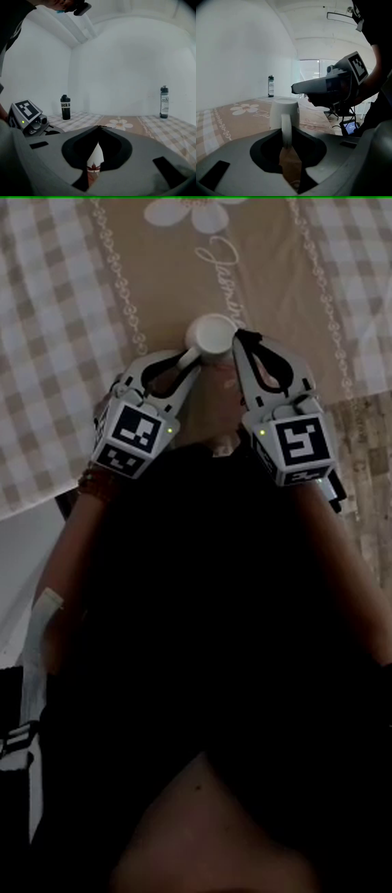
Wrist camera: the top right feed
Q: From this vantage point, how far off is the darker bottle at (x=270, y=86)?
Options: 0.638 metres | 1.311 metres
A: 0.638 metres
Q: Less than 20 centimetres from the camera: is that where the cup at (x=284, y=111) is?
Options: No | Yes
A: Yes
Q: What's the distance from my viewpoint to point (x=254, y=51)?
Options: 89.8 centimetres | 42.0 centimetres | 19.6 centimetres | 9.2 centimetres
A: 42.0 centimetres
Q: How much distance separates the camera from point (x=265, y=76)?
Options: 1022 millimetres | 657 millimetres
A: 657 millimetres
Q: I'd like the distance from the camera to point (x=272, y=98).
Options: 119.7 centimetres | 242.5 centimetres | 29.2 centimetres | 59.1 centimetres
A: 59.1 centimetres
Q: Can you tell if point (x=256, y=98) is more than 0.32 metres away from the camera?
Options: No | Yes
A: Yes
